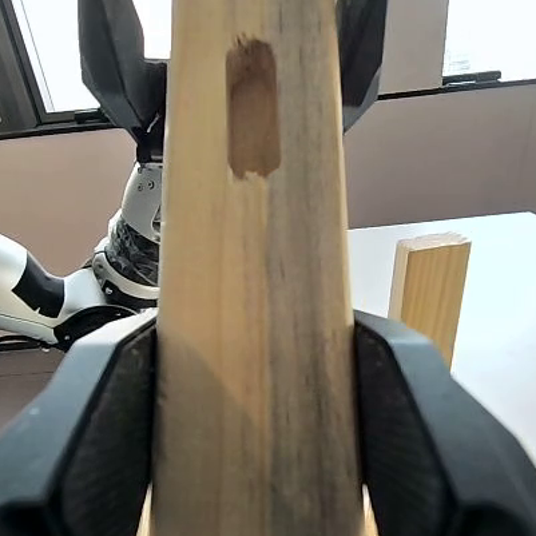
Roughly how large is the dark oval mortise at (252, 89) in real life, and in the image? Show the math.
Physical size ≈ 3.2 cm
Edges: (251, 39), (254, 172)
Apparent size = √((254 - 251)² + (172 - 39)²) = 133 px
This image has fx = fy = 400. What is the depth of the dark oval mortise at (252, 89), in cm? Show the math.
Distance = focal length · physical size / apparent size = 400 · 3.2 / 133 = 9.6 cm
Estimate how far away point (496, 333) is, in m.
0.514
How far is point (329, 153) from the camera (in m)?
0.092
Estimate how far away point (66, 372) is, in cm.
7.0
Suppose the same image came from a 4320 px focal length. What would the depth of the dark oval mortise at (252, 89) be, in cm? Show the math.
Distance = focal length · physical size / apparent size = 4320 · 3.2 / 133 = 103.9 cm
